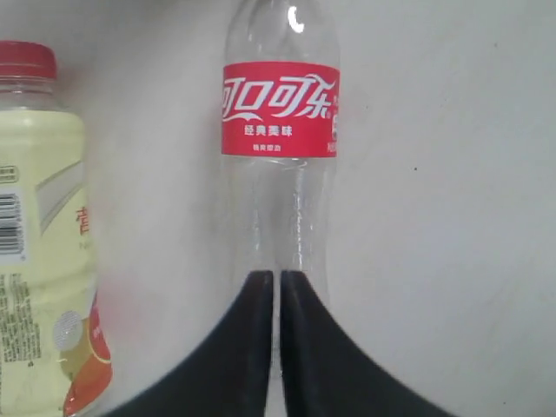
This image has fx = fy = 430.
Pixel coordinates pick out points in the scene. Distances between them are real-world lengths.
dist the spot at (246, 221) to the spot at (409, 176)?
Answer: Roughly 10.6 centimetres.
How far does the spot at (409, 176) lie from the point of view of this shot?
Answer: Roughly 26.7 centimetres.
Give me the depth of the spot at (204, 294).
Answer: Roughly 27.6 centimetres.
